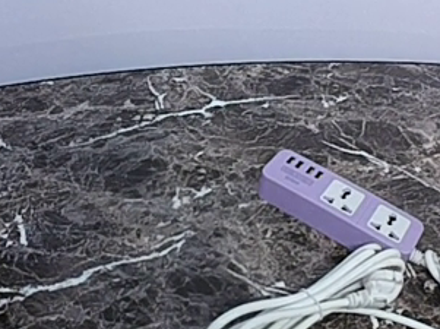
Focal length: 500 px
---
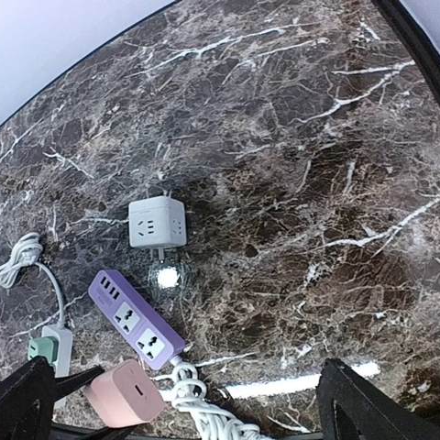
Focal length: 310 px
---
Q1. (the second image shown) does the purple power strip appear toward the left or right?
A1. left

